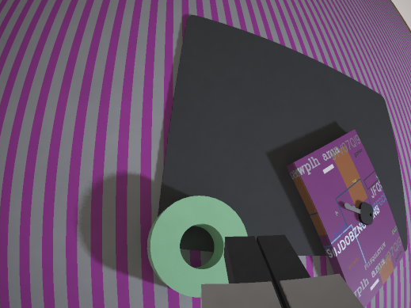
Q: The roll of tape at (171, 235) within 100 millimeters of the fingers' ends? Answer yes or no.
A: yes
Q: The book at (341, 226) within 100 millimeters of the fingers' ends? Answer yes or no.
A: no
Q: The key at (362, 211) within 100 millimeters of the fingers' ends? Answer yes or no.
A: no
